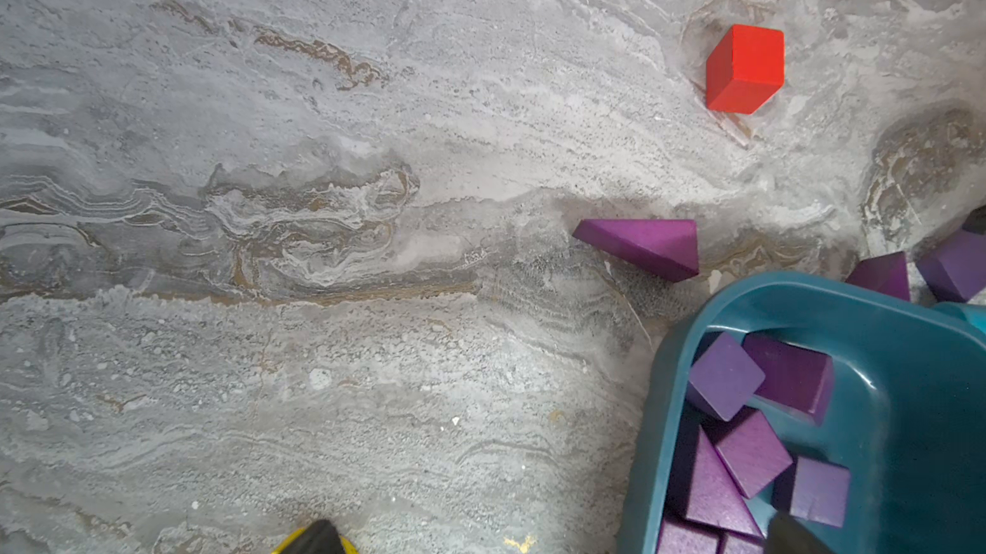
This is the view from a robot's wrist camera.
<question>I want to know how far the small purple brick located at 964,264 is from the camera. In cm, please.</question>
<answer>24.2 cm</answer>
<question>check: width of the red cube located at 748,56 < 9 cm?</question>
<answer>yes</answer>
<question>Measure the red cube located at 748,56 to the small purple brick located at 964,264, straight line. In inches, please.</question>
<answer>6.6 in</answer>
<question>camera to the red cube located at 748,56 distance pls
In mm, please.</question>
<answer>222 mm</answer>
